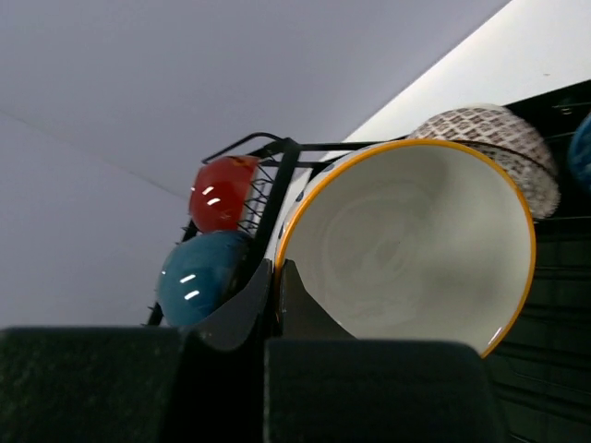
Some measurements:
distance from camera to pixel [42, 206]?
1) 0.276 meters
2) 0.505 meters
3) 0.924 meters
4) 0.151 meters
2
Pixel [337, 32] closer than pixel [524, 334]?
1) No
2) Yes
1
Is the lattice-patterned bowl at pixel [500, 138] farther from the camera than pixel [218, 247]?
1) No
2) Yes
1
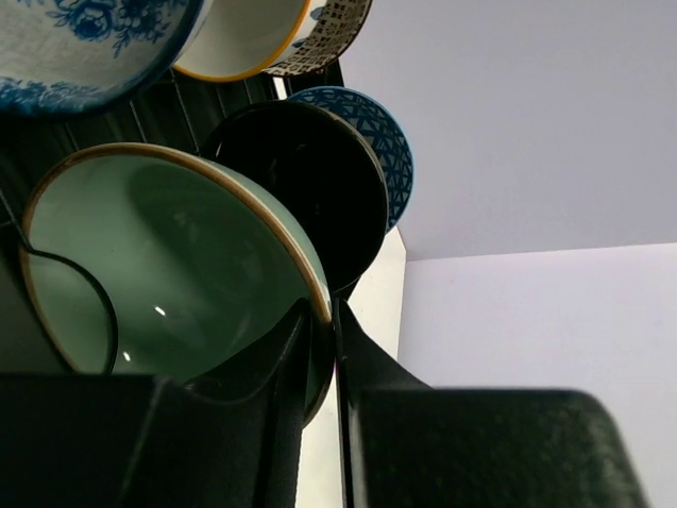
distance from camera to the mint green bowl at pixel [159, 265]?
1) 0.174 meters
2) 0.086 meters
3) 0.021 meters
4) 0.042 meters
1
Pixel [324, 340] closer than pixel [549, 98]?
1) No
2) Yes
2
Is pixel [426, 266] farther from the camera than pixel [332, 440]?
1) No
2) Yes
2
